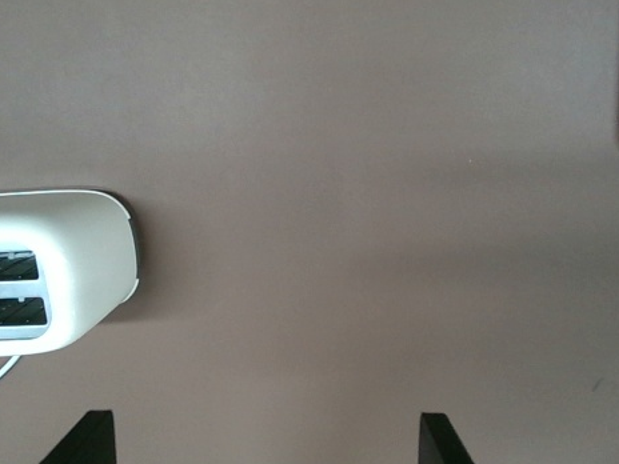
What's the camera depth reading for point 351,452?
~63.7 centimetres

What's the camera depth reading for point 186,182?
~57.2 centimetres

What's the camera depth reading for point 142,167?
~57.0 centimetres

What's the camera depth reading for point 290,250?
~58.6 centimetres

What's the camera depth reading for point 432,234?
~58.1 centimetres

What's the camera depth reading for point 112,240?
~51.7 centimetres

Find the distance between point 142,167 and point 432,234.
~33.1 centimetres

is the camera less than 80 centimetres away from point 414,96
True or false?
True

